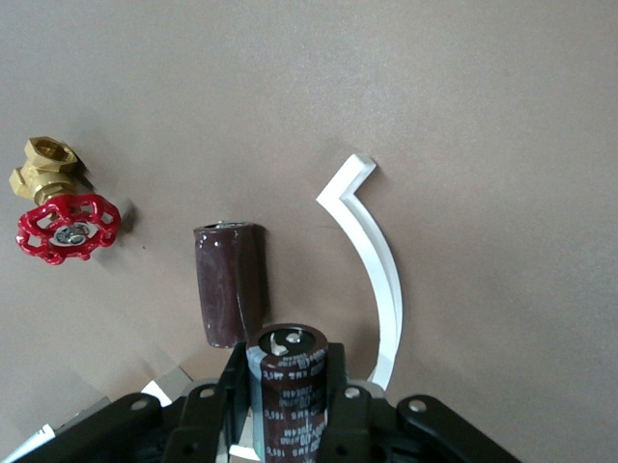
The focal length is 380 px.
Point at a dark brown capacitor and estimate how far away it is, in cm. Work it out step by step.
Position in the image: (226, 251)
Endpoints: (199, 288), (260, 280)
Size in the image = √((260 - 199)² + (288 - 280)²) = 62 px
Actual size ≈ 3.1 cm
Distance from the camera = focal length × actual size / size in the image = 380 × 3.1 / 62 = 19.0 cm
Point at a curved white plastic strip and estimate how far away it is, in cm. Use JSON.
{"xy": [338, 198], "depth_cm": 15.9}
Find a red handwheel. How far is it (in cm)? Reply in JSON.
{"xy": [73, 224], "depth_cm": 20.1}
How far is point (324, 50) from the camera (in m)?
0.175
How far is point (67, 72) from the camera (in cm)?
22.8
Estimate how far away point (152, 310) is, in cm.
23.6
